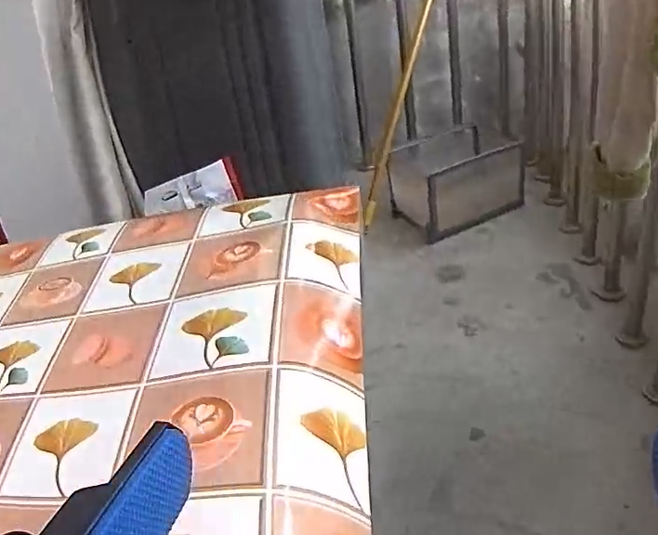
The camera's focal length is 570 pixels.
Q: How far off is the spot at pixel (x=63, y=318) from whoever took this picture (centimetres)?
A: 48.5
Q: Find the bare concrete floor. Give the pixel, then the depth in centimetres.
A: (x=504, y=405), 89.0 cm
